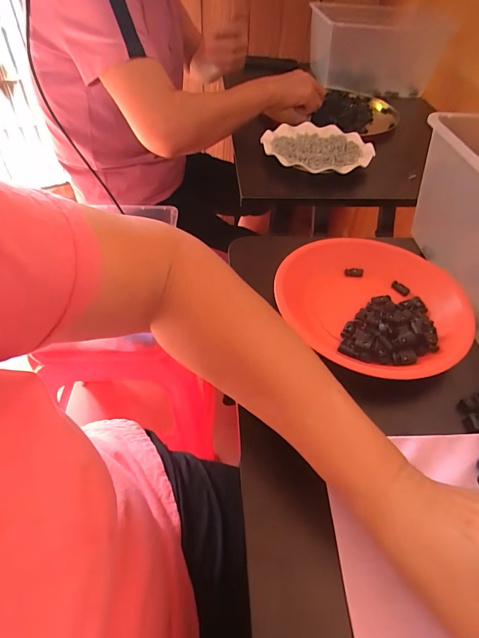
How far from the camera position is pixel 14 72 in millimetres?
1357

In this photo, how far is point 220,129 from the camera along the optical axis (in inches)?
24.28

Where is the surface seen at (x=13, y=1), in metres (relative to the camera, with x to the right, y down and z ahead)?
(-0.743, -1.046, 1.209)

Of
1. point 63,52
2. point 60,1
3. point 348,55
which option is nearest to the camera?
point 60,1

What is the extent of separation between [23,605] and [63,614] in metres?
0.019

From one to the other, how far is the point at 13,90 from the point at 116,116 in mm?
1037

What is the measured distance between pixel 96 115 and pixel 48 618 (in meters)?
0.775

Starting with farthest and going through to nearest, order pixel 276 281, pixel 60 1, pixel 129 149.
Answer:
pixel 129 149
pixel 60 1
pixel 276 281

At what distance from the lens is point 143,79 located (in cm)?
57.5

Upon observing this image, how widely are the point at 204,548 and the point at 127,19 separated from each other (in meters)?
0.700

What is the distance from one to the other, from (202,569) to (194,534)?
1.15 inches

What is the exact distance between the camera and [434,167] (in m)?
0.444

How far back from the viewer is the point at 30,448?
0.179 meters

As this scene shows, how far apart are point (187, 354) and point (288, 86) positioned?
615 mm

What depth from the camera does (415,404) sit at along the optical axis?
342mm

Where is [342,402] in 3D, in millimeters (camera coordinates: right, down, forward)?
(68, 55, 245)

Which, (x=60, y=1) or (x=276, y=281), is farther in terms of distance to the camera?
(x=60, y=1)

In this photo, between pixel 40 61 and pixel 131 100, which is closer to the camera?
pixel 131 100

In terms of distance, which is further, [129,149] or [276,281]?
[129,149]

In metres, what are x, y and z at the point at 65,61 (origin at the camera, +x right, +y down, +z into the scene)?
(-0.299, -0.445, 0.634)

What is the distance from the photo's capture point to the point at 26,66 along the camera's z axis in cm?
133.6

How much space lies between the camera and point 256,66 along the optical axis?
40.76 inches

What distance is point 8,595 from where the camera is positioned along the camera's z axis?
5.92 inches
